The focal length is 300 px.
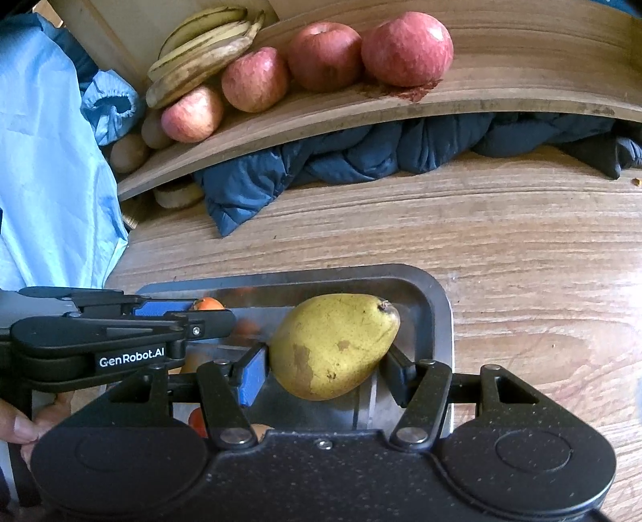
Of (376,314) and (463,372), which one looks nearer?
(376,314)

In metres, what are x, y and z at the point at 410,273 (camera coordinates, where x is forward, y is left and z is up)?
(0.178, -0.052, 0.003)

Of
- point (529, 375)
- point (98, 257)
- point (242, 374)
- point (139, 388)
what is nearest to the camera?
point (139, 388)

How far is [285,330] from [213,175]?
7.96 inches

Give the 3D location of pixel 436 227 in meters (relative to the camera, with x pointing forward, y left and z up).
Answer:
(0.203, -0.080, 0.036)

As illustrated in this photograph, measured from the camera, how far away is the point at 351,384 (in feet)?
0.390

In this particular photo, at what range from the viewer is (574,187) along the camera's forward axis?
0.555 feet

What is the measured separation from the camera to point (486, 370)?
84 millimetres

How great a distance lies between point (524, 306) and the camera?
15.3cm

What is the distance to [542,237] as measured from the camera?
166 mm

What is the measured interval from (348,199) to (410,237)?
68 millimetres

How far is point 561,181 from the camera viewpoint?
6.94 inches

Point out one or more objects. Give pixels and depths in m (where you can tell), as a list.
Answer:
- tangerine (206,303)
- yellow-green pear (332,345): 0.118 m

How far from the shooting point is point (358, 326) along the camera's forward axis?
118 millimetres

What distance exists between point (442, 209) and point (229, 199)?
190 mm

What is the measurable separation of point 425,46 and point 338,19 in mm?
113

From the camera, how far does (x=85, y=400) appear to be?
0.250 metres

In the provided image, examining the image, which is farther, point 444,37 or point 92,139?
point 92,139
